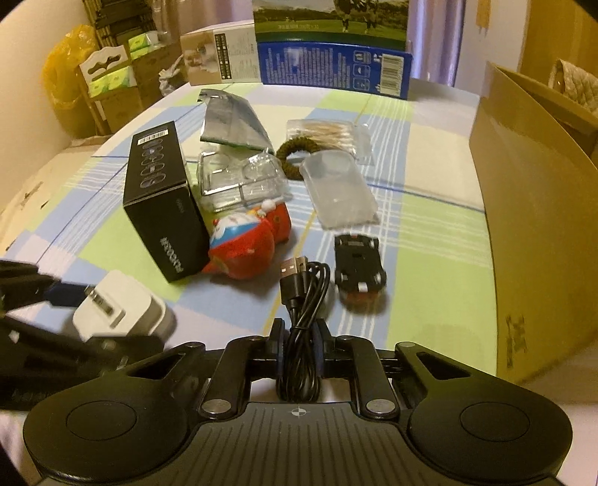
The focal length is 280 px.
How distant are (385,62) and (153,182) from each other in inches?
16.70

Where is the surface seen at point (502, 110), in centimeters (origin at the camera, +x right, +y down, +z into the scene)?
(19.7, -14.3, 18.5)

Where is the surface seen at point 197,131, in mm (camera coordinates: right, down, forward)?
(-144, -188, 364)

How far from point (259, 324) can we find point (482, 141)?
12.26 inches

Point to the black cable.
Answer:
(302, 299)

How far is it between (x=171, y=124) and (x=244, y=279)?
159 millimetres

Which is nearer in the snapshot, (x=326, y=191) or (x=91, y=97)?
(x=326, y=191)

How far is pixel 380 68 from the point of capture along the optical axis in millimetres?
377

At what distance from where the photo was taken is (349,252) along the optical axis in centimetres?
19.0

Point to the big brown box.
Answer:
[538, 209]

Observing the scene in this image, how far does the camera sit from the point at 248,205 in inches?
9.99

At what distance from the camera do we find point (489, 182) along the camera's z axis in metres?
0.23

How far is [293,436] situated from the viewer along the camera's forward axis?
49 millimetres

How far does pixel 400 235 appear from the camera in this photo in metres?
0.22

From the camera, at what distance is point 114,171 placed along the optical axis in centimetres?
32.8

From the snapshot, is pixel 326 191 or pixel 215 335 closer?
pixel 215 335

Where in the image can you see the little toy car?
[358,267]

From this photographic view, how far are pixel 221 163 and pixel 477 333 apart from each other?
270mm

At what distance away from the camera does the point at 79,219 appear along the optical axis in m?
0.27

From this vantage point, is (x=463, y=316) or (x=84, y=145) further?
(x=84, y=145)
